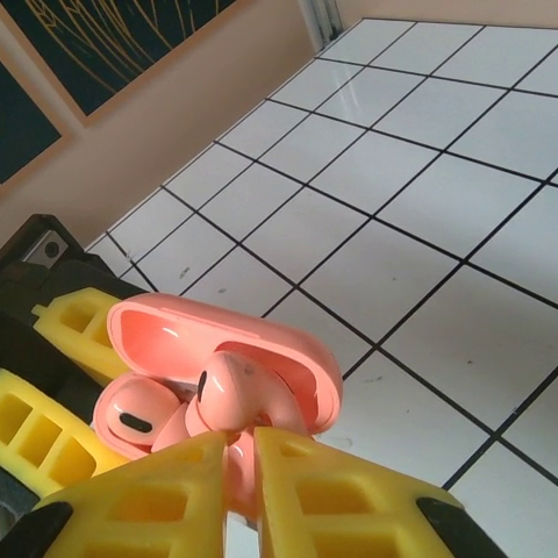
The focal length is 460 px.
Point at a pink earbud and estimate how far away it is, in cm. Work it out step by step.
Pixel: (238, 395)
Edges: (246, 357), (247, 426)
Size in pixels = sqrt((247 - 246)^2 + (426 - 357)^2) = 69 px
Actual size: about 1.5 cm
Distance = focal length * actual size / size in pixels = 460 * 1.5 / 69 = 10.0 cm
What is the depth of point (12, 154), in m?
0.60
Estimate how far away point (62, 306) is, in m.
0.14
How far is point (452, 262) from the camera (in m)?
0.37
